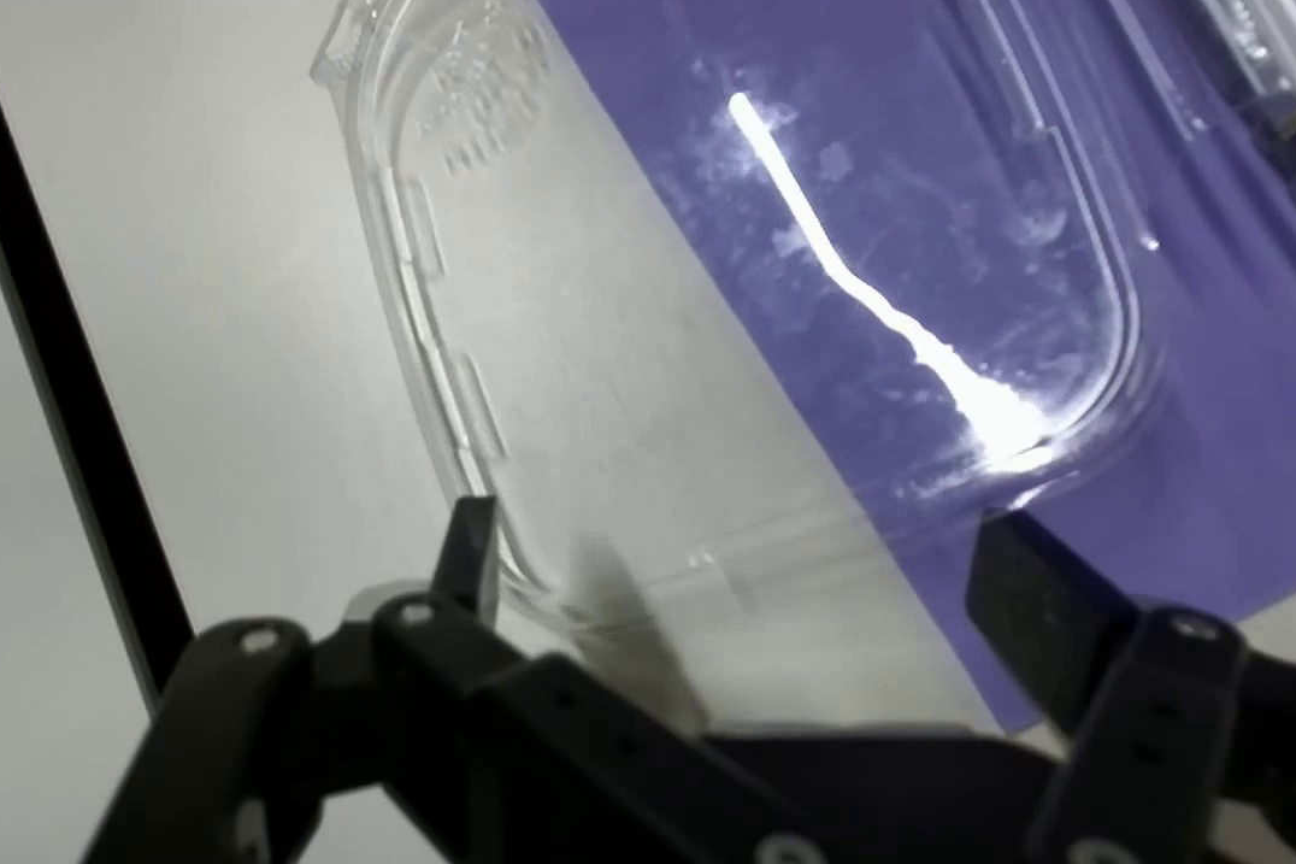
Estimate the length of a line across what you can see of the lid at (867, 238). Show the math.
Actual size ~ 16.5 cm
Opposite edges: (393, 325), (1125, 191)
Size in pixels = sqrt((1125 - 393)**2 + (325 - 191)**2) = 744 px
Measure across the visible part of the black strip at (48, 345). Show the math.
Actual size ~ 1.8 cm
Opposite edges: (25, 354), (83, 333)
Size in pixels = sqrt((83 - 25)**2 + (354 - 333)**2) = 62 px
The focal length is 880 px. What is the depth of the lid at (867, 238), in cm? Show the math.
Distance from the camera = focal length * actual size / size in pixels = 880 * 16.5 / 744 = 19.5 cm
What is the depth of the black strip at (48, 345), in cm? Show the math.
Distance from the camera = focal length * actual size / size in pixels = 880 * 1.8 / 62 = 25.5 cm
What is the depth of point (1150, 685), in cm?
9.6
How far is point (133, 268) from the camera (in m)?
0.239
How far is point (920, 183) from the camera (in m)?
0.194
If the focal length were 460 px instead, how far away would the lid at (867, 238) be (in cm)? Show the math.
Distance from the camera = focal length * actual size / size in pixels = 460 * 16.5 / 744 = 10.2 cm
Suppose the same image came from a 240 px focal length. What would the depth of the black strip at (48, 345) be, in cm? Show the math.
Distance from the camera = focal length * actual size / size in pixels = 240 * 1.8 / 62 = 7.0 cm
